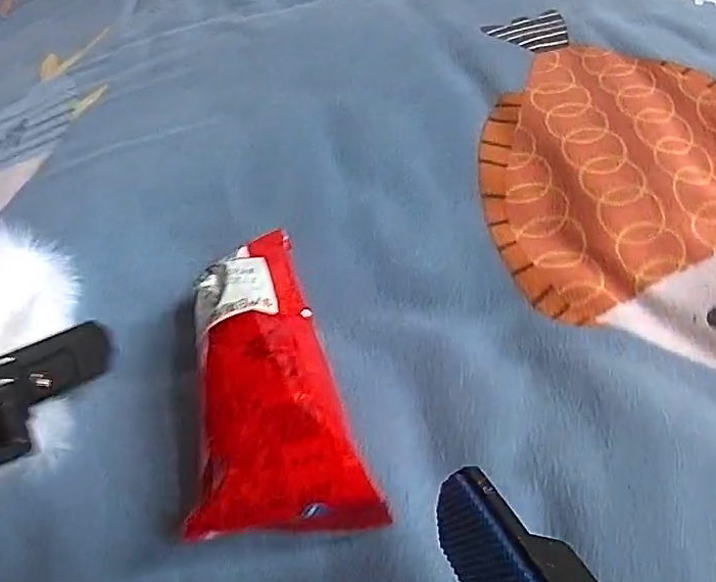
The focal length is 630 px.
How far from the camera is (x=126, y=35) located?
0.404 meters

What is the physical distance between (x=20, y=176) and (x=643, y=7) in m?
0.342

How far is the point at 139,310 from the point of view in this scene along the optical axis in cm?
21.7

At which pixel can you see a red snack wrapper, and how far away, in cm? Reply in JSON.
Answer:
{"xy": [277, 417], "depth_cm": 14.9}

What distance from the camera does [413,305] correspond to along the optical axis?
0.643ft

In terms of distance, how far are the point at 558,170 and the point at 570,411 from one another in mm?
95

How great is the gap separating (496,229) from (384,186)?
47mm

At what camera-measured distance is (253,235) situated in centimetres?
22.9

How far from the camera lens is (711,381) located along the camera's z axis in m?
0.153

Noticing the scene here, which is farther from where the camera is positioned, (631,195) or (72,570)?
(631,195)

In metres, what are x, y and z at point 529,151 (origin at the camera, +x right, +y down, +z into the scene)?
(0.066, -0.051, 0.225)

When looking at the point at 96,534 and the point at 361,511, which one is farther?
the point at 96,534

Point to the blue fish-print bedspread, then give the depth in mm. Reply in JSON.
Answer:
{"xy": [404, 80], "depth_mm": 271}

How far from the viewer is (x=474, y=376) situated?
0.173 m

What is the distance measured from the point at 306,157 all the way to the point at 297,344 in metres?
0.106

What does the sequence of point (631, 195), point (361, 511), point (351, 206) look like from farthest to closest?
point (351, 206) > point (631, 195) > point (361, 511)

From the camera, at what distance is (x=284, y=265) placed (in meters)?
0.197

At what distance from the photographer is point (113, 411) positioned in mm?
187

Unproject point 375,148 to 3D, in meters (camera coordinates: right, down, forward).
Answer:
(0.008, -0.056, 0.244)
